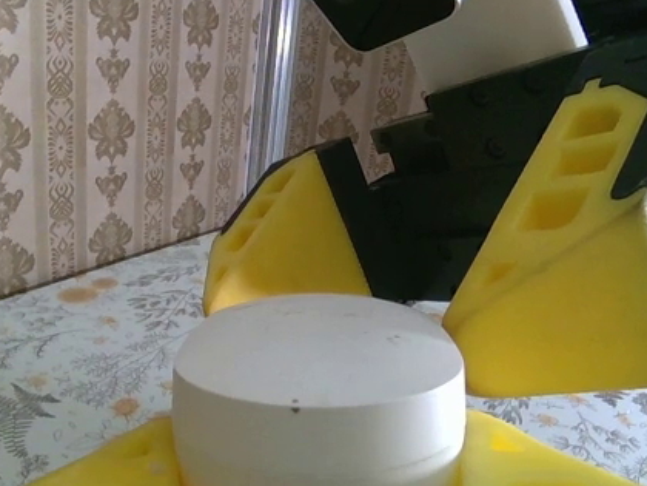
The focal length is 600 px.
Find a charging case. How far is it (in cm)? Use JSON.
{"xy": [315, 432], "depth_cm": 6.3}
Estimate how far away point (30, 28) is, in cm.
58.3
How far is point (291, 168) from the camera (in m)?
0.185
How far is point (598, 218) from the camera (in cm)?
9.2
